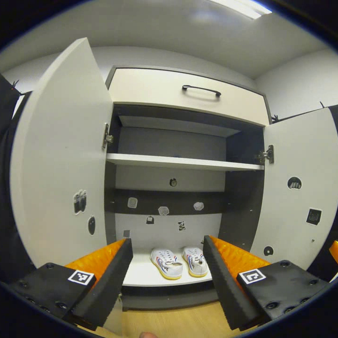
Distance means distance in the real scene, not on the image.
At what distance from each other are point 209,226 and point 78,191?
694 millimetres

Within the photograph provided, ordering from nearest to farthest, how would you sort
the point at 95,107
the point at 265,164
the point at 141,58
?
the point at 95,107
the point at 265,164
the point at 141,58

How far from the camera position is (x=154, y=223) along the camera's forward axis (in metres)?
0.64

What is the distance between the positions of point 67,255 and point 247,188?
2.048 ft

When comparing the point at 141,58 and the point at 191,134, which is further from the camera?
the point at 141,58

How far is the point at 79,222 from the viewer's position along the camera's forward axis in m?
0.20

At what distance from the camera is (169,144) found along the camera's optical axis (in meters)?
0.66

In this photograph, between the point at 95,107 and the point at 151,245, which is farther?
the point at 151,245

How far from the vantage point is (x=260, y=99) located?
460 mm

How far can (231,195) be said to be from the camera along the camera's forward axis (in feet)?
2.14

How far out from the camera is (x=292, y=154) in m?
0.34

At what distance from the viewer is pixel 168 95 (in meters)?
0.38

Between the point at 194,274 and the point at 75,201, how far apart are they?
48.5 centimetres

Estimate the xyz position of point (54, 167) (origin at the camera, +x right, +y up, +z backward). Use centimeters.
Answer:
(-12.8, 0.3, -13.4)

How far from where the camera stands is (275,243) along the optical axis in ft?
1.13

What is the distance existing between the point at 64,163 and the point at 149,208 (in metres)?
0.52

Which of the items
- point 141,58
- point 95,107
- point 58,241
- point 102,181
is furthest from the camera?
point 141,58

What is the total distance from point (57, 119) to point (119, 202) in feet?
1.74

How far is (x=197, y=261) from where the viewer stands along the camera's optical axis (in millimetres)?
464

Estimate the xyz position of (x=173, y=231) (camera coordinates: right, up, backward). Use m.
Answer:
(0.025, -0.341, -0.664)

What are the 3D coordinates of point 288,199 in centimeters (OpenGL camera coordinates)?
(36.6, -10.3, -34.6)

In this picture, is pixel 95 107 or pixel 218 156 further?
pixel 218 156

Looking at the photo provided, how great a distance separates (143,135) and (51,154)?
52.4 centimetres
